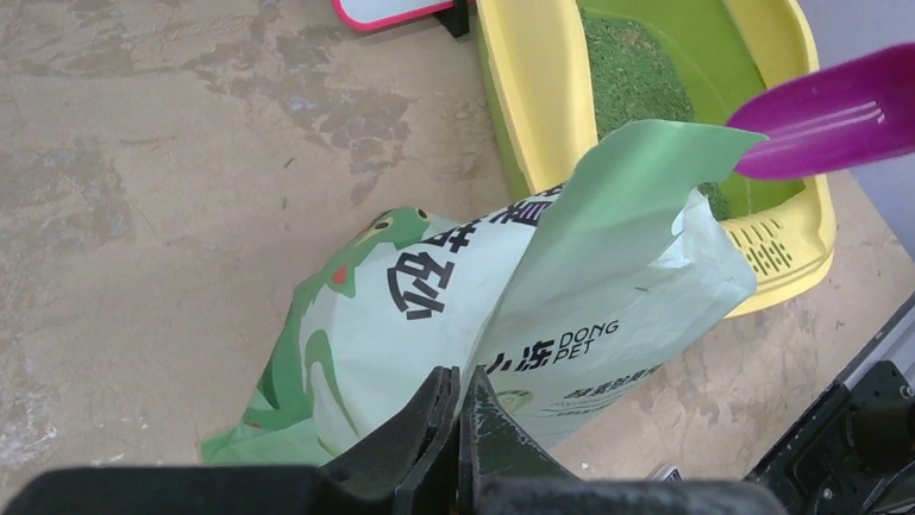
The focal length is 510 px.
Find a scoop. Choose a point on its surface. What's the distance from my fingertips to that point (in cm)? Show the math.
Where the fingertips would meet: at (461, 377), depth ≈ 14.8 cm
Scoop: at (857, 113), depth ≈ 28.5 cm
Forward = object depth - fingertip depth = 28.5 - 14.8 = 13.7 cm
Right of the fingertips ≈ 21.5 cm
Down from the fingertips ≈ -12.4 cm
Distance = sqrt(forward^2 + right^2 + down^2) = sqrt(13.7^2 + 21.5^2 + (-12.4)^2) = 28.3 cm
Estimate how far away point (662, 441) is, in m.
0.426
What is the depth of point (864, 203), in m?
0.626
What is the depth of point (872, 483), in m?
0.475
